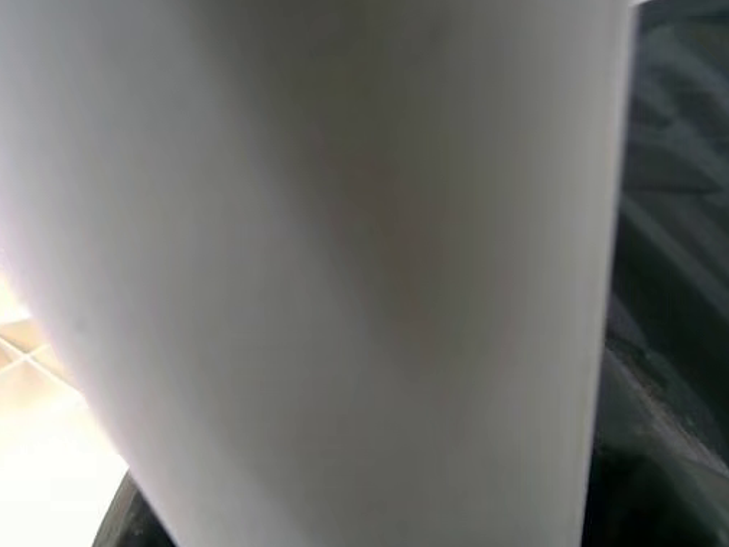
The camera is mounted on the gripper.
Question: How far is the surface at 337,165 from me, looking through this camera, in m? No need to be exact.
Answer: The distance between the lens and the surface at 337,165 is 0.04 m.

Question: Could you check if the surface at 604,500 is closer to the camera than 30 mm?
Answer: No

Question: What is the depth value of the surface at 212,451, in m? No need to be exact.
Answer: In camera coordinates, the surface at 212,451 has a depth of 0.06 m.

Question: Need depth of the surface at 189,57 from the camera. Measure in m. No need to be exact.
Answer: The z-distance from the camera to the surface at 189,57 is 0.04 m.

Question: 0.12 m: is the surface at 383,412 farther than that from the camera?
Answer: No

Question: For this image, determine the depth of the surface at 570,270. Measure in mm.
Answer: Relative to the camera, the surface at 570,270 sits at a depth of 55 mm.

